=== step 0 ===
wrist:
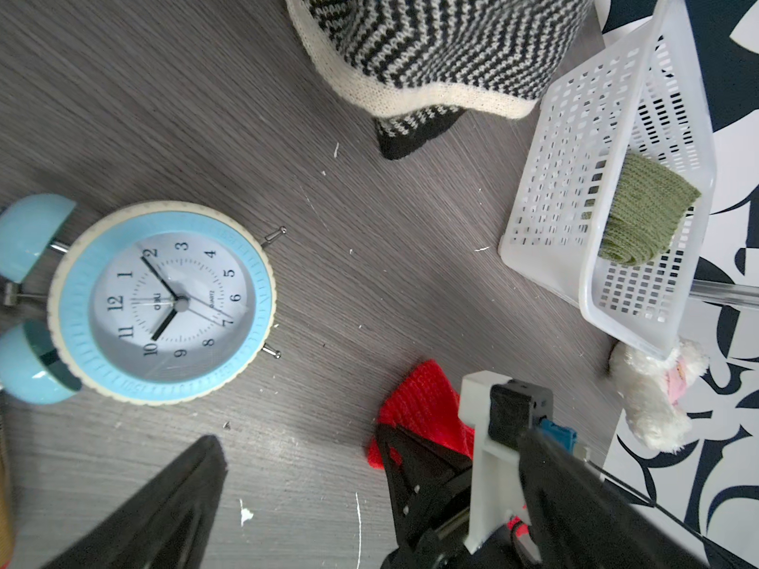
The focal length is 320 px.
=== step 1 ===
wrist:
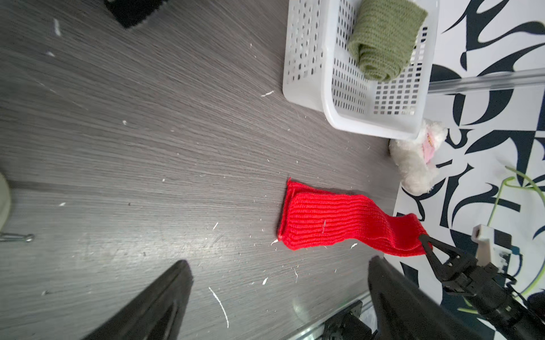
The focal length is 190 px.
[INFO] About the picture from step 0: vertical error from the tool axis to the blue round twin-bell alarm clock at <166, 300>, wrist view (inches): up by 0.7
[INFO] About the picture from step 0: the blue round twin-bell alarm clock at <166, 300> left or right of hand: left
